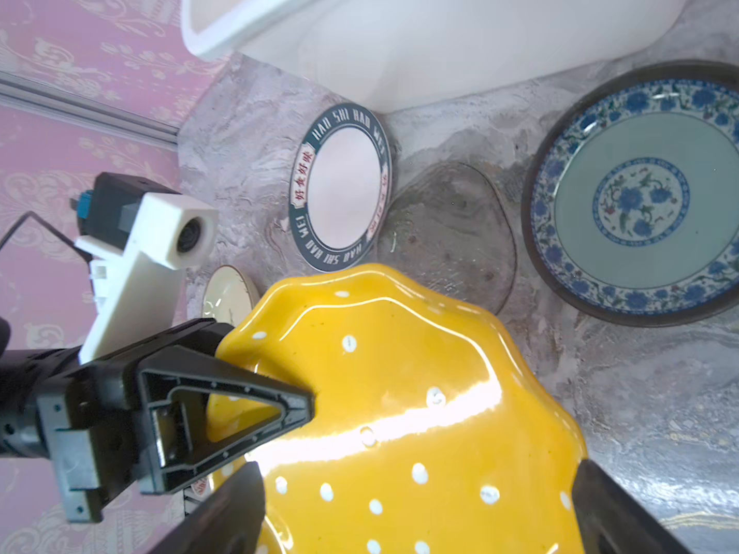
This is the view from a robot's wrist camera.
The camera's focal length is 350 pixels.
### After the wrist spins the camera 360 degrees about its viewing axis, where does the teal patterned plate at (670, 194) appear, right or left?
right

### Which half of the picture (left or right) would you mask so that the part of the teal patterned plate at (670, 194) stays visible?
left

